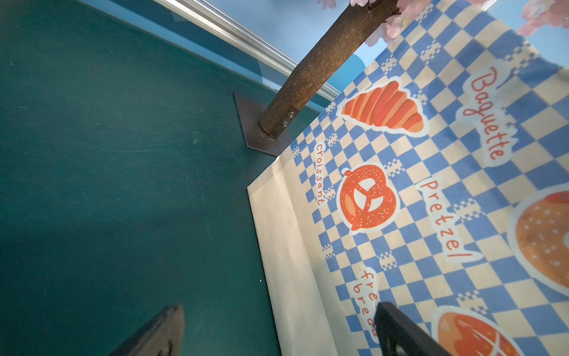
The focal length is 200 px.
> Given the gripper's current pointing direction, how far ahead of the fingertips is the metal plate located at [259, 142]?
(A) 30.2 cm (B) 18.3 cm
(A)
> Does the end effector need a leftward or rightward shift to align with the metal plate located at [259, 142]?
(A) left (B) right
(A)
